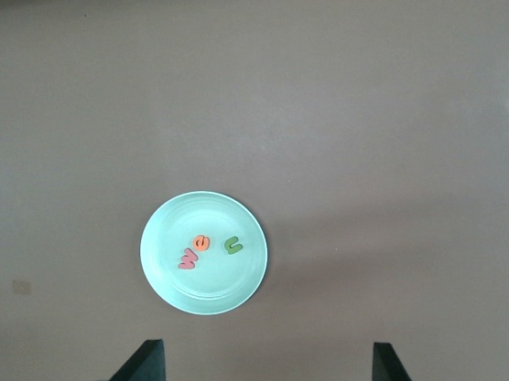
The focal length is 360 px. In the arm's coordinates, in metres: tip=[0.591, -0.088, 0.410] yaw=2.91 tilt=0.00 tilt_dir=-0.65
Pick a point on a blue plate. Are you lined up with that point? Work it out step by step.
Blue plate: pixel (204, 253)
Spot straight below the gripper: (287, 228)
Offset right in the picture ≈ -0.134 m
Offset up in the picture ≈ -0.039 m
Picture right, in the arm's axes = (cos(yaw), sin(yaw)) = (cos(2.91), sin(2.91)) = (-0.973, 0.230)
Picture up, in the arm's axes = (-sin(yaw), cos(yaw)) = (-0.230, -0.973)
Move = offset right × picture right + offset up × picture up = -0.134 × (-0.973, 0.230) + (-0.039) × (-0.230, -0.973) = (0.139, 0.007) m
New position = tip + move = (0.591, -0.088) + (0.139, 0.007) = (0.730, -0.081) m
Length of the move = √(0.139² + 0.007²) = 0.139 m
Lined up (within 0.02 m)? 0.139 ≥ 0.02, so no
